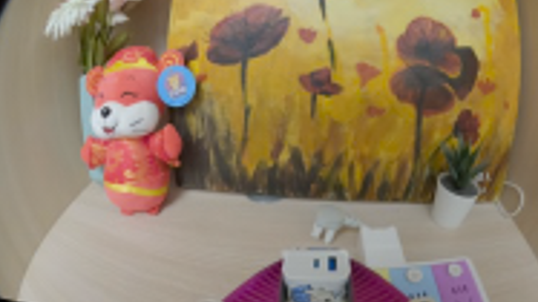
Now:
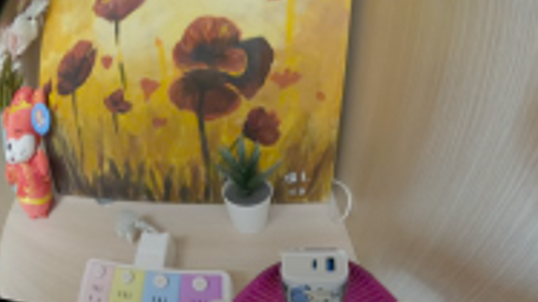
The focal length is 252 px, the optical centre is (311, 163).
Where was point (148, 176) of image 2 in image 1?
[345, 170]
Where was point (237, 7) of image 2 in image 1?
[451, 16]
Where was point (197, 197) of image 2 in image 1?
[395, 194]
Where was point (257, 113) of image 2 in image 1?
[465, 115]
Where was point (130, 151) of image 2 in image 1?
[329, 139]
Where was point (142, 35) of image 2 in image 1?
[359, 18]
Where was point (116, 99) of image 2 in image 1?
[320, 78]
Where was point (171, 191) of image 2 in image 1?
[369, 187]
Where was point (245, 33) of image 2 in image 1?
[459, 41]
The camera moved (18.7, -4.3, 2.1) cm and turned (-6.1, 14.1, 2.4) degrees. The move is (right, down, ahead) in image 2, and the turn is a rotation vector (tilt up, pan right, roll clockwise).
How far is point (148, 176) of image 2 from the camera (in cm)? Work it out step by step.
Same point in image 1: (345, 170)
Lens distortion: too large to triangulate
Depth by eye ≈ 29.2 cm
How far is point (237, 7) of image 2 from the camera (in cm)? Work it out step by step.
Same point in image 1: (451, 16)
Lens distortion: too large to triangulate
Depth by eye ≈ 23.0 cm
